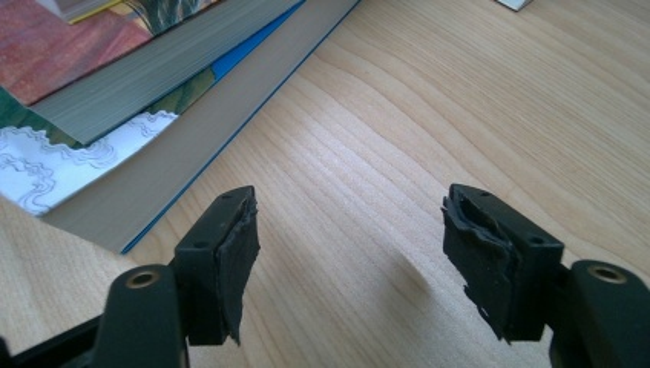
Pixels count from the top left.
1. Distance of the spot at pixel (250, 244) from camera < 6 centimeters?
Options: Yes | No
No
2. Which is farther from the spot the photo was taken from, the spot at pixel (192, 45) or the spot at pixel (287, 29)?
Options: the spot at pixel (192, 45) | the spot at pixel (287, 29)
the spot at pixel (287, 29)
3. From where the camera stands, is the spot at pixel (402, 25) or the spot at pixel (131, 121) closer?
Options: the spot at pixel (131, 121) | the spot at pixel (402, 25)
the spot at pixel (131, 121)
4. Which has the larger distance to the camera, the spot at pixel (589, 197) or the spot at pixel (498, 88)?
Options: the spot at pixel (498, 88) | the spot at pixel (589, 197)
the spot at pixel (498, 88)
5. What is the true 3D distance from the spot at pixel (498, 88) to the spot at pixel (287, 29)?
Options: 16.8 centimeters | 26.3 centimeters | 10.7 centimeters
10.7 centimeters
